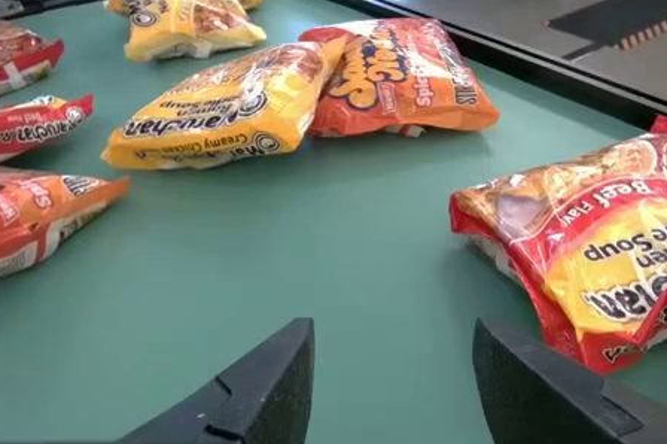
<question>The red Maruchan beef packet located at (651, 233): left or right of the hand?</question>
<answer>Right</answer>
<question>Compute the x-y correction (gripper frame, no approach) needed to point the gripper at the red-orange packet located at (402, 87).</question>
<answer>Right 1.6 centimetres; up 5.3 centimetres</answer>
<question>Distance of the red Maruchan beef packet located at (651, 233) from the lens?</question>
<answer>19.6 centimetres</answer>
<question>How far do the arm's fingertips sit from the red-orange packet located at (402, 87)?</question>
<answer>24.1 centimetres</answer>
